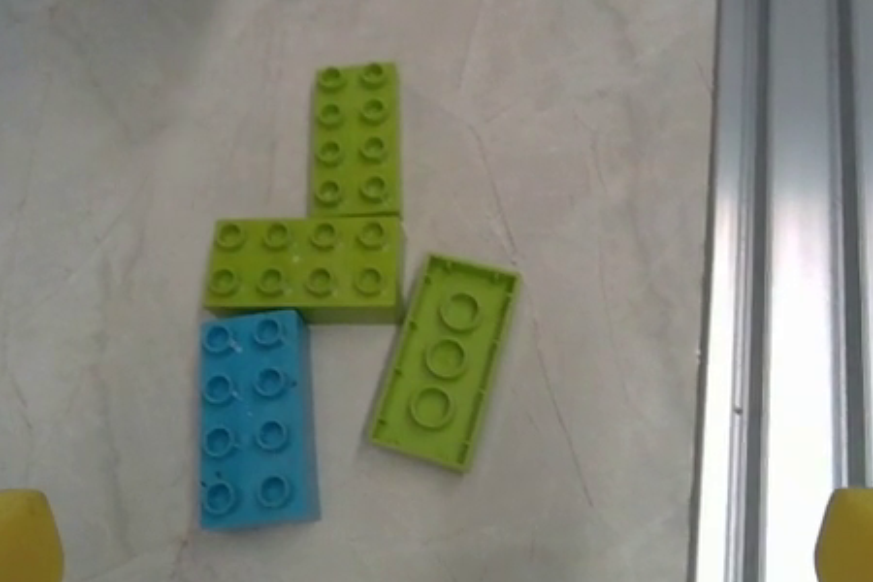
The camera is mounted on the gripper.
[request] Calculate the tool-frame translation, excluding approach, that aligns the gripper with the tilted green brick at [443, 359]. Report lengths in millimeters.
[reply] The alignment correction needed for the tilted green brick at [443, 359] in the gripper's frame is 3 mm to the right and 67 mm down.
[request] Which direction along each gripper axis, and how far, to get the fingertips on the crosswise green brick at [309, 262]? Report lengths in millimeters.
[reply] It's 40 mm to the left, 42 mm down and 153 mm forward in the gripper's frame.
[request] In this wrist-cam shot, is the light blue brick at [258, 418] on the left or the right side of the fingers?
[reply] Confirmed: left.
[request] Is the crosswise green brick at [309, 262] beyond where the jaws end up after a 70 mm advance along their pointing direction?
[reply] Yep
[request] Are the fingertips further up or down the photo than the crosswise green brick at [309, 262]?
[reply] In the photo, the fingertips appear further down.
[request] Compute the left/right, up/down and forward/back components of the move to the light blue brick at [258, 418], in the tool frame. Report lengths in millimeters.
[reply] The fingertips will meet the light blue brick at [258, 418] after a gripper-frame move of 53 mm to the left, 76 mm down and 116 mm forward.
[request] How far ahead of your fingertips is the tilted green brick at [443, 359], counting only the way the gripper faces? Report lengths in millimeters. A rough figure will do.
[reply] The tilted green brick at [443, 359]: 134 mm.
